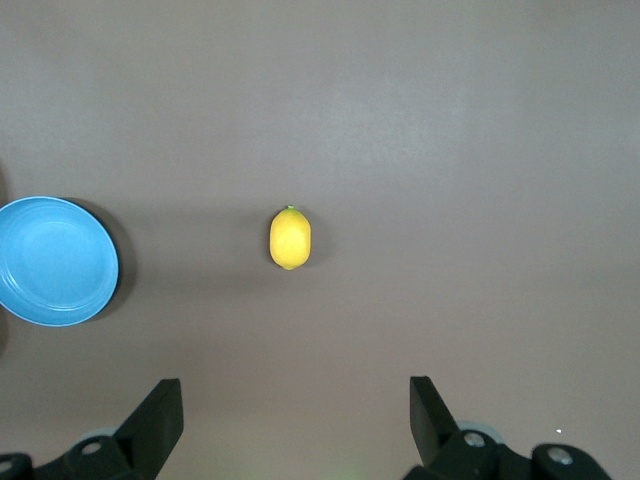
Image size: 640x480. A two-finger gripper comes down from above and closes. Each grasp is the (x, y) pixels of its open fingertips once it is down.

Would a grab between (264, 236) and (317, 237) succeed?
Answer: Yes

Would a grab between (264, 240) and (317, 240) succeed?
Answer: Yes

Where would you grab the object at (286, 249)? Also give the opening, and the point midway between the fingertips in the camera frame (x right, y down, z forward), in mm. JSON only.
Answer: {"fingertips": [[264, 237], [317, 238]], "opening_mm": 76, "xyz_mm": [-46, -5, 565]}

